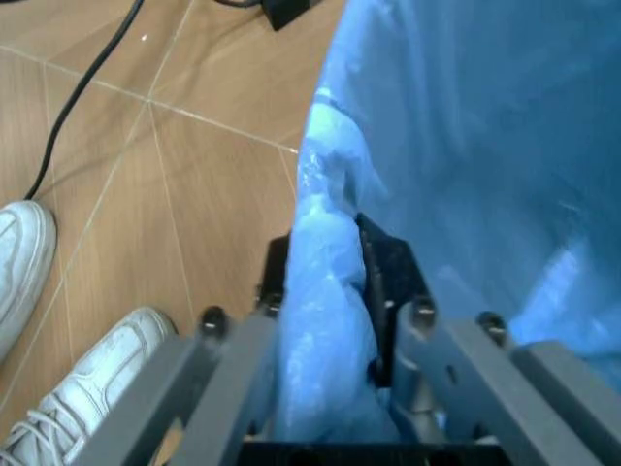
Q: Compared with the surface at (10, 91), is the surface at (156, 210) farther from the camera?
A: No.
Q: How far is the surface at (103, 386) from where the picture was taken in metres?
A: 0.279 m.
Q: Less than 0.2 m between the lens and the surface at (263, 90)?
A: No.
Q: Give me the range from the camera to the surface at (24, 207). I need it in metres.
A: 0.354 m.
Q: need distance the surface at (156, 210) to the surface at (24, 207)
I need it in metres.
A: 0.147 m.
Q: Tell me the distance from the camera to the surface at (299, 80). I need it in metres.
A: 0.384 m.
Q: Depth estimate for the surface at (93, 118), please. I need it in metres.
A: 0.421 m.
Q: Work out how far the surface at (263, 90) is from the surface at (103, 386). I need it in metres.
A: 0.289 m.
